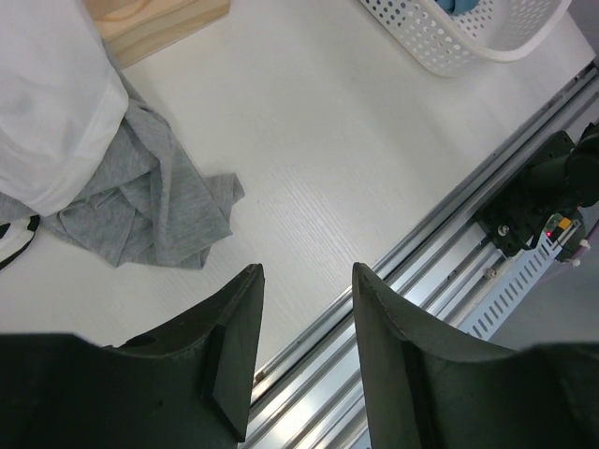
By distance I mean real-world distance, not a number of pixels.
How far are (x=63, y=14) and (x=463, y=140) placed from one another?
417mm

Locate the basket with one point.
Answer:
[440, 48]

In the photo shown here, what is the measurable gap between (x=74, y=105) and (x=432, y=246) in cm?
36.3

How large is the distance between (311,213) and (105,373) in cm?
33.7

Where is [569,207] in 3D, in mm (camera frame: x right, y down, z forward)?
(301, -20, 410)

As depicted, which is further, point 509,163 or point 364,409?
point 509,163

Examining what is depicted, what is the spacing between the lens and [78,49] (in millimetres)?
255

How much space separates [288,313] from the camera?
1.167ft

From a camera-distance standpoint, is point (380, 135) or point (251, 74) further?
point (380, 135)

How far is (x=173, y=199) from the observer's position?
0.315 metres

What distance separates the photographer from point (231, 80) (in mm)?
370

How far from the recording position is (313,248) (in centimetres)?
37.2

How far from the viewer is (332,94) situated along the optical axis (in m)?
0.403

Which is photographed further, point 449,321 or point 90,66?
point 449,321

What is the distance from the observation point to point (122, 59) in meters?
0.327

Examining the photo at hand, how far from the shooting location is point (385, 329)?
0.086 meters

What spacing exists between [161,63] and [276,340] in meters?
0.290

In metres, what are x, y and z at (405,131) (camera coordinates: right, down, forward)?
(0.118, -0.109, 0.425)
